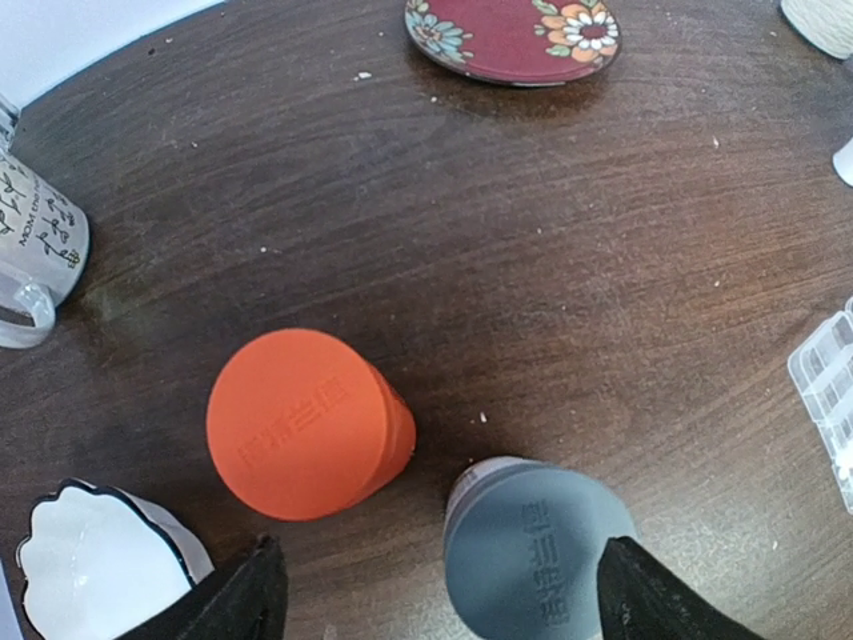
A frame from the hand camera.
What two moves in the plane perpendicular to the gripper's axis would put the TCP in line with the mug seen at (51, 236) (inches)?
9.5 in left, 2.3 in up

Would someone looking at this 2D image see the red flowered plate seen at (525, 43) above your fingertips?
yes

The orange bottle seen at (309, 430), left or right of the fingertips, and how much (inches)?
1.4 in left

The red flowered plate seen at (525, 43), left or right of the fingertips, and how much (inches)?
2.3 in right

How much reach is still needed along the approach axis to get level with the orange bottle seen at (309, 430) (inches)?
1.1 in

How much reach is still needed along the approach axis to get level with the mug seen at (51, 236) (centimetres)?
14.3 cm

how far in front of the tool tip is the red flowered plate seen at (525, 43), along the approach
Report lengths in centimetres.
26.9 cm

